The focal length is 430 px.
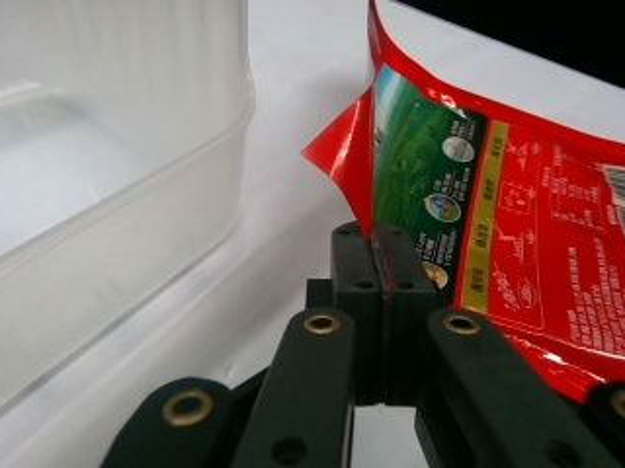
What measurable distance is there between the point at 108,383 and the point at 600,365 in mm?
130

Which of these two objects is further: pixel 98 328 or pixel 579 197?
pixel 579 197

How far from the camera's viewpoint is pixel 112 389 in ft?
0.38

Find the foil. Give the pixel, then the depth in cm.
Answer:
(538,219), 16.0 cm

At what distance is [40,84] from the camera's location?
0.624ft

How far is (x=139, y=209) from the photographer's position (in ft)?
0.33

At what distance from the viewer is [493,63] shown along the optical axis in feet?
0.87

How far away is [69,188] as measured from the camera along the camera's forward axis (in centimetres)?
16.1

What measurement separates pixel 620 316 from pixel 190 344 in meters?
0.13

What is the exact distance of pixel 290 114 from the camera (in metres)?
0.21

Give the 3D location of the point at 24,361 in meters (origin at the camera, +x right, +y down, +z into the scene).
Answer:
(-0.067, 0.030, 0.100)

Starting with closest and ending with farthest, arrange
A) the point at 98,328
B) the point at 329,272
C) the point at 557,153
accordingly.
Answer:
1. the point at 98,328
2. the point at 329,272
3. the point at 557,153

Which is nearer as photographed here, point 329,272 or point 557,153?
point 329,272

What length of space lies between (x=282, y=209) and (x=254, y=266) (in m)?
0.03

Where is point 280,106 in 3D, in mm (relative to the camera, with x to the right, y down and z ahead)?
(-16, -63, 210)

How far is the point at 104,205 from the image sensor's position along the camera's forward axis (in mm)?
92

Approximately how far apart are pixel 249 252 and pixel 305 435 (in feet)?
0.34

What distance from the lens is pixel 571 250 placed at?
0.15m
